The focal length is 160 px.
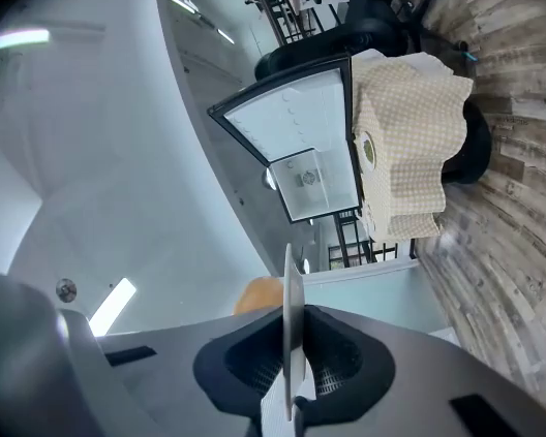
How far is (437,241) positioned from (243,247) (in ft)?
8.098

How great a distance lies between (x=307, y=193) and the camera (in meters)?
1.097

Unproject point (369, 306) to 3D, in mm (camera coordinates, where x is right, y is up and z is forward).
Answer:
(1125, -1045, 1471)

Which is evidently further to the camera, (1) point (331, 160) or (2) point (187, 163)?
(2) point (187, 163)

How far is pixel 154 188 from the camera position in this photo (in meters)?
2.180

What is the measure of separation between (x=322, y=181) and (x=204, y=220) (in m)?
1.851

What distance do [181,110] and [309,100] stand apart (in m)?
1.840

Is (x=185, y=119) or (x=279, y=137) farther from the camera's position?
(x=185, y=119)

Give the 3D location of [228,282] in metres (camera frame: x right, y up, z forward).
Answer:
(-0.873, -1.195, 2.817)

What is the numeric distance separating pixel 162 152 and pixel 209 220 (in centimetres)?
114.1

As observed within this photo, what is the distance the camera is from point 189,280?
8.783 feet

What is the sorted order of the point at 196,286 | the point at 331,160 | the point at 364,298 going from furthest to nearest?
the point at 196,286 → the point at 364,298 → the point at 331,160

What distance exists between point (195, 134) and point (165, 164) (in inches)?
27.19

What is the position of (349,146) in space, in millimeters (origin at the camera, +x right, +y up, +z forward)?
(375, 377, 706)

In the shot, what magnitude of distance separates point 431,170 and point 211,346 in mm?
656

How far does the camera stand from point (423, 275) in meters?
1.374

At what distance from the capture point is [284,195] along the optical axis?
94.0cm

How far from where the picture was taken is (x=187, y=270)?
106.72 inches

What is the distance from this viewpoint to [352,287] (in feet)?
5.693

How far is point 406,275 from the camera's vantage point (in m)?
1.495

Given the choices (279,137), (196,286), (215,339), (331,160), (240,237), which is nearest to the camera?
(215,339)

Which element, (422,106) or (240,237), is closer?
(422,106)

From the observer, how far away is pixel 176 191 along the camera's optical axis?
2.132 meters
